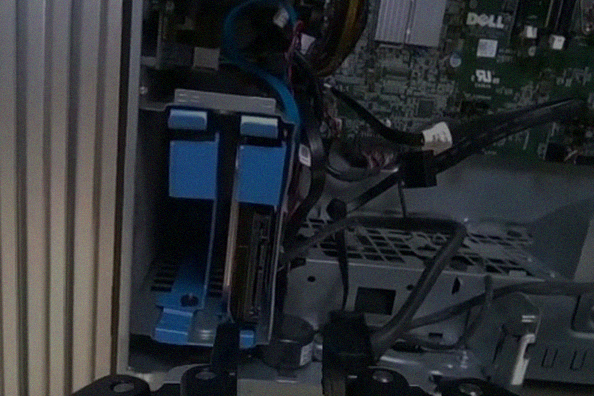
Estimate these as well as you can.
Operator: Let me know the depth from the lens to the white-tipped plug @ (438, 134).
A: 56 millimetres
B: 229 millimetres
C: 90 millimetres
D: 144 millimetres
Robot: B
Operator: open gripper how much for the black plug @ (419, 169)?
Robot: 13 millimetres
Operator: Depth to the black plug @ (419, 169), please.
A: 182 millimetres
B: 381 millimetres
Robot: A
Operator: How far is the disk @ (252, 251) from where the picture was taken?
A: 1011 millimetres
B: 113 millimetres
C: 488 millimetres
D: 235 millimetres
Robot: D
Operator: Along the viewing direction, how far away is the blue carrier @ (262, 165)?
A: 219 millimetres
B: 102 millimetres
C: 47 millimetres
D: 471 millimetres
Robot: A
